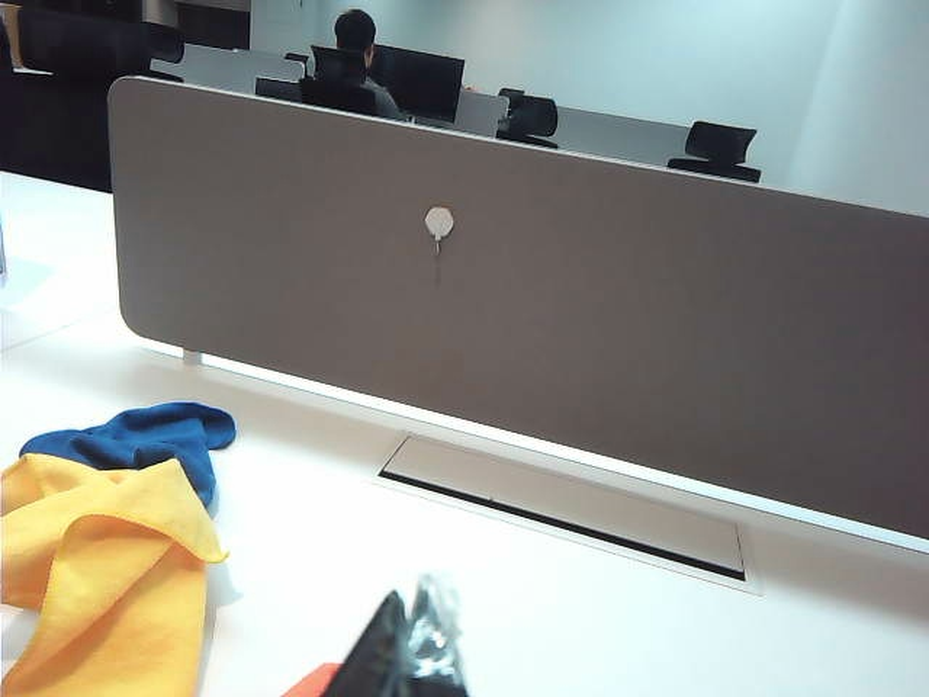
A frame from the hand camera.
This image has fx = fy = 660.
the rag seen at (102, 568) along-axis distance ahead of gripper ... 216mm
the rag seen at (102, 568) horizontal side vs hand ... left
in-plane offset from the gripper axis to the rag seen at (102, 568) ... left 229mm, then down 255mm
